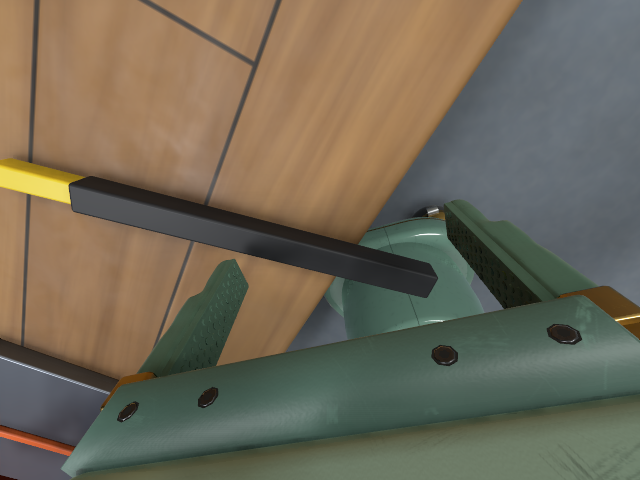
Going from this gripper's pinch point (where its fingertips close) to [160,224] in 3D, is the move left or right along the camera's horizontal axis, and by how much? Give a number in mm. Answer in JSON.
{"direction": "left", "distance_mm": 101}

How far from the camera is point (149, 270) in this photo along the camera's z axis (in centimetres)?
20.2

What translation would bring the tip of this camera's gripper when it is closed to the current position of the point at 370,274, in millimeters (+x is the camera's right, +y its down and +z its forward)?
(22, 17, 25)

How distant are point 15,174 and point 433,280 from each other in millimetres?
247

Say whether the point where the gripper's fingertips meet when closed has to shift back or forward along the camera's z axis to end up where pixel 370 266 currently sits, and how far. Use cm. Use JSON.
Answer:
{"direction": "forward", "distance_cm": 2.2}

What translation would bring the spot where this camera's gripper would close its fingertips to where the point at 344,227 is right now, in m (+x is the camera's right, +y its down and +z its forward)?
(0.006, -0.012, 0.030)

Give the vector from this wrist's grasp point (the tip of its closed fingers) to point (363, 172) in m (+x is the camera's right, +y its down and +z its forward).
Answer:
(0.016, -0.044, 0.014)

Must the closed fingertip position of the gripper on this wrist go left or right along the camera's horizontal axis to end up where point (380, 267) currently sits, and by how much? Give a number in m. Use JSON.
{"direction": "right", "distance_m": 0.027}

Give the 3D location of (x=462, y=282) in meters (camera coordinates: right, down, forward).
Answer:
(0.340, 0.102, 0.684)

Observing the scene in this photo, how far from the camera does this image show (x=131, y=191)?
0.545 feet

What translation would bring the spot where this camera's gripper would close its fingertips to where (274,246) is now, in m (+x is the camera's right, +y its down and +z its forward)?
(-0.036, 0.000, 0.017)

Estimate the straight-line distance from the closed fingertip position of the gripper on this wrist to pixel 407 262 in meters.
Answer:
0.06

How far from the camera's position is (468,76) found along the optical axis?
0.473 ft

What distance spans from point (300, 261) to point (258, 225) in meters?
0.03

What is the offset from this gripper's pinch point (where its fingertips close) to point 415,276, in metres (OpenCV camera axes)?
(0.050, 0.018, 0.025)

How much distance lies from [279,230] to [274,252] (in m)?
0.01

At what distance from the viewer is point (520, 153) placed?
92.5 cm

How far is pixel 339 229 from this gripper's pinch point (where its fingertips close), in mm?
33

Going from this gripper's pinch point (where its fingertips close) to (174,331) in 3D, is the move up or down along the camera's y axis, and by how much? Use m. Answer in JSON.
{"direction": "down", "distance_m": 0.031}

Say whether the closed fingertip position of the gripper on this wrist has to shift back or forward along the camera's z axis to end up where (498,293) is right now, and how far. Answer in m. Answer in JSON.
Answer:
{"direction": "back", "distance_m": 0.053}
